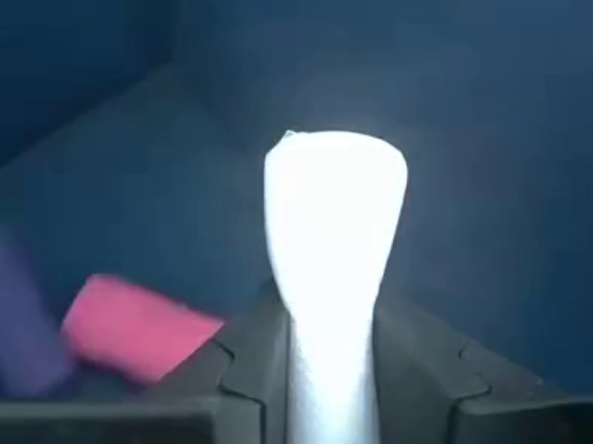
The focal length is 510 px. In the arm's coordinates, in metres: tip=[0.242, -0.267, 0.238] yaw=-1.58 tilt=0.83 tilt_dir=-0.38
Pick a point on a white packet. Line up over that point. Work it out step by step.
White packet: pixel (334, 221)
Where the gripper would land: (321, 293)
Gap right in the image ≈ -0.006 m, ignoring height (the point only appears right of the landing spot because of the viewpoint)
Gap up in the image ≈ 0.009 m
Image right, in the arm's axes = (cos(yaw), sin(yaw)) = (cos(-1.58), sin(-1.58)) = (-0.009, -1.000)
Image up, in the arm's axes = (-sin(yaw), cos(yaw)) = (1.000, -0.009)
Move = gap right * image right + gap up * image up = -0.006 * (-0.009, -1.000) + 0.009 * (1.000, -0.009) = (0.009, 0.006) m
Goal = tip + move = (0.242, -0.267) + (0.009, 0.006) = (0.251, -0.261) m
Length of the move = sqrt(0.009^2 + 0.006^2) = 0.011 m
Lined up before the move (within 0.02 m)? 0.011 < 0.02, so yes
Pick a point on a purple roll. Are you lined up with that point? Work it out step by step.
Purple roll: pixel (8, 306)
Where the gripper would land: (321, 293)
Gap right in the image ≈ -0.083 m
Gap up in the image ≈ 0.030 m, ignoring height (the point only appears below the landing spot because of the viewpoint)
Image right, in the arm's axes = (cos(yaw), sin(yaw)) = (cos(-1.58), sin(-1.58)) = (-0.009, -1.000)
Image up, in the arm's axes = (-sin(yaw), cos(yaw)) = (1.000, -0.009)
Move = gap right * image right + gap up * image up = -0.083 * (-0.009, -1.000) + 0.030 * (1.000, -0.009) = (0.031, 0.083) m
Goal = tip + move = (0.242, -0.267) + (0.031, 0.083) = (0.273, -0.184) m
Length of the move = sqrt(0.031^2 + 0.083^2) = 0.089 m
Lined up (within 0.02 m)? 0.089 >= 0.02, so no
